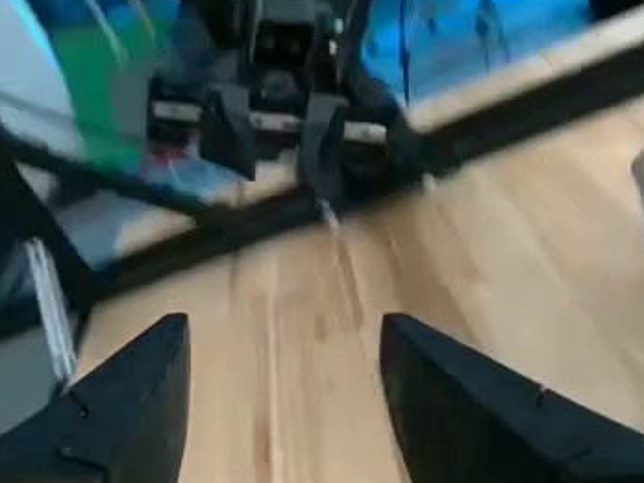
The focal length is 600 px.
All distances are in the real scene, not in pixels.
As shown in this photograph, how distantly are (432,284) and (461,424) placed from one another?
1.469 feet

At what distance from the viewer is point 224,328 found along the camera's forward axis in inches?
22.69

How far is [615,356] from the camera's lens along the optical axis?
1.339ft

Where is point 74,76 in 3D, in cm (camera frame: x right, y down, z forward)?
(-144.2, -96.4, 330.8)

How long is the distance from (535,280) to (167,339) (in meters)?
0.435

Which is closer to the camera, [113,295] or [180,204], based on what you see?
[180,204]

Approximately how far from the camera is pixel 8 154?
1.927 feet

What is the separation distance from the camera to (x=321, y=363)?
0.496 meters

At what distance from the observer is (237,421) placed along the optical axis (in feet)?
1.569

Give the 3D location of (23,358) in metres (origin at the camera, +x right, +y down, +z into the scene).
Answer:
(-0.363, 0.143, 0.685)

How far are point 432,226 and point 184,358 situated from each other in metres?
0.504

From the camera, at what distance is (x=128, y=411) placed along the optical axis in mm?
67

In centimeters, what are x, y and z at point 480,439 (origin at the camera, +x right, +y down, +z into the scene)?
(1.9, 2.4, 7.5)

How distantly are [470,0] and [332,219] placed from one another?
9.760ft

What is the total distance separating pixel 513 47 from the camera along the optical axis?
267.8cm

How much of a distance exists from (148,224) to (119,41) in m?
2.941

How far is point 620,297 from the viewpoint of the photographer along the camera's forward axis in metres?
0.443

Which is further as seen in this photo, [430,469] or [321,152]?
[321,152]

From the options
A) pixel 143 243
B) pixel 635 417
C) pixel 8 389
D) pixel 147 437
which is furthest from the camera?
pixel 143 243

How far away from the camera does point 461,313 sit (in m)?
0.483

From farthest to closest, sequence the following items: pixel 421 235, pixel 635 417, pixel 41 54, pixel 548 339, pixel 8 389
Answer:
1. pixel 41 54
2. pixel 8 389
3. pixel 421 235
4. pixel 548 339
5. pixel 635 417

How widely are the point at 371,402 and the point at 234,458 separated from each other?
11.2 cm
